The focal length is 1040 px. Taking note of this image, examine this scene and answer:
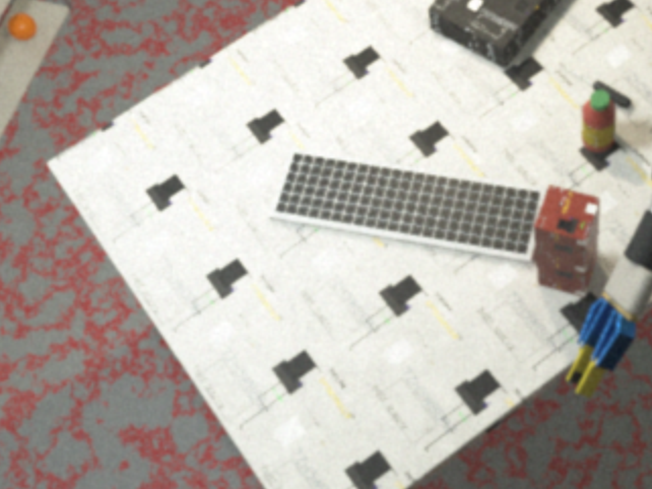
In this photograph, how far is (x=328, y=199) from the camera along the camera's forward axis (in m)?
1.700

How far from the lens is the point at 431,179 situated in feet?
5.487

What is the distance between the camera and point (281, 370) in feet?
5.263

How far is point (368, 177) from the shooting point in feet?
5.573

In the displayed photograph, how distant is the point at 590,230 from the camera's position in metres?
1.380

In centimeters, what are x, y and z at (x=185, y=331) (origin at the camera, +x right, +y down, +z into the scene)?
(-21.4, 13.7, 166.8)

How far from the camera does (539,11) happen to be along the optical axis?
174.1cm

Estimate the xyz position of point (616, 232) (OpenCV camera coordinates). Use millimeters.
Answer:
(453, -21, 1581)

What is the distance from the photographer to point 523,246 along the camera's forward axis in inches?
62.48

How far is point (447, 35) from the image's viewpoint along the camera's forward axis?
179.4 centimetres

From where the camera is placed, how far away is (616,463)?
2.173m

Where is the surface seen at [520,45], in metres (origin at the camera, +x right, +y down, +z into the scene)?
(0.332, -0.340, 1.754)
